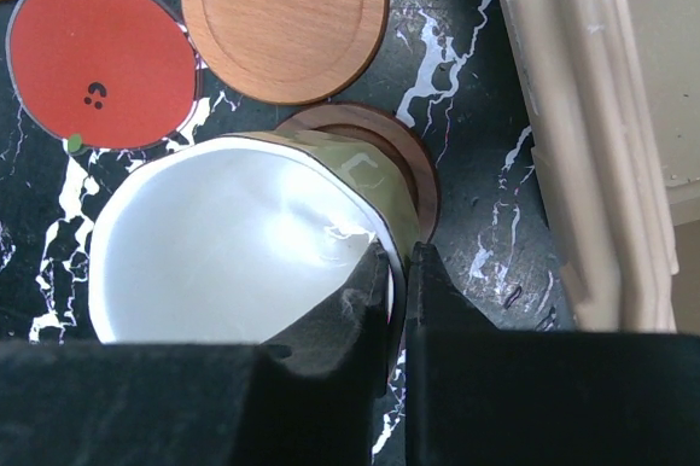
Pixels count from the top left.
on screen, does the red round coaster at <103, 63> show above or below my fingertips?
above
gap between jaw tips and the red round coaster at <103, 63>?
18.2 cm
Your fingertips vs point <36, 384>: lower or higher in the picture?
higher
